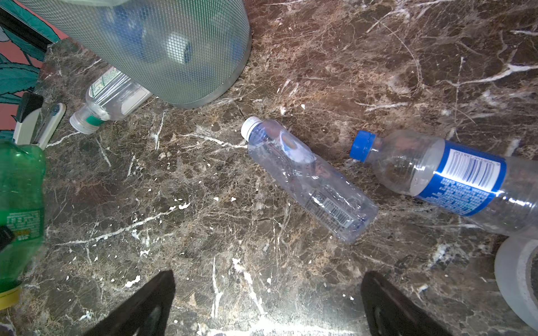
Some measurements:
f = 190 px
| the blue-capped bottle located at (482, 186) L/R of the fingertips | right |
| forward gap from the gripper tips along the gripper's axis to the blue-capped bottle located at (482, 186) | 2.6 in |
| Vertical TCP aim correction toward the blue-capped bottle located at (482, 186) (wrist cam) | up |
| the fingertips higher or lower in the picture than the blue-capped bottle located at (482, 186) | lower |
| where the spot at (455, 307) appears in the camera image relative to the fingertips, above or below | below |
